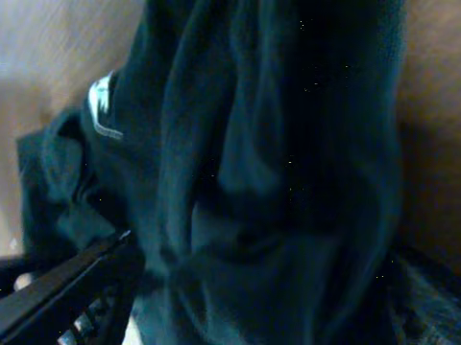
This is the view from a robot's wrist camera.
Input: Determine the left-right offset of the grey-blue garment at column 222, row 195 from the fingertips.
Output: left by 1.1 cm
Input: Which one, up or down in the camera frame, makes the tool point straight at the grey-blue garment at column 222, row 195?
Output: up
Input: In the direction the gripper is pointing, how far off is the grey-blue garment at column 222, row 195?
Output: 3.0 cm
